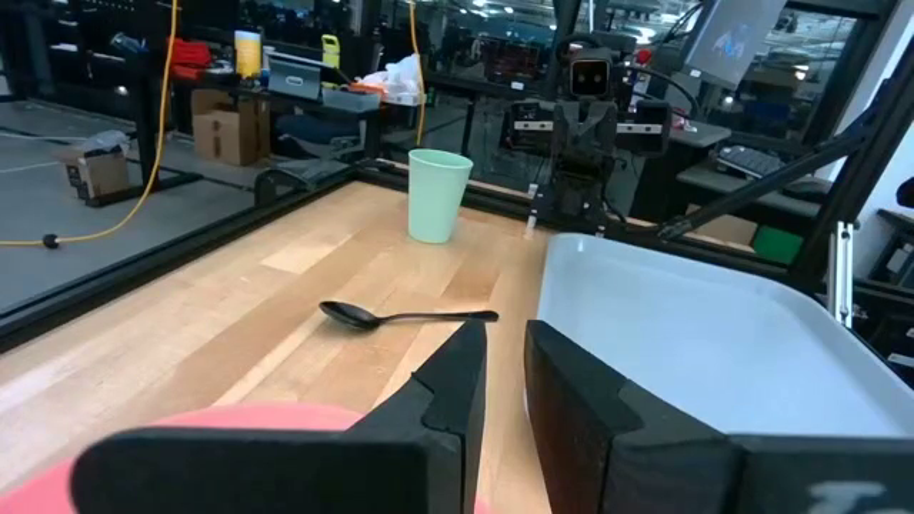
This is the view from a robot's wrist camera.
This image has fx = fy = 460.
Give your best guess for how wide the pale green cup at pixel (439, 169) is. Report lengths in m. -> 0.068
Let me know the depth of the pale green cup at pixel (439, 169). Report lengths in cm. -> 56.4
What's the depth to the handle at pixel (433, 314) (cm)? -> 44.3
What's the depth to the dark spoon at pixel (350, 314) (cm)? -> 39.8
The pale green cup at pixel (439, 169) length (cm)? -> 12.4
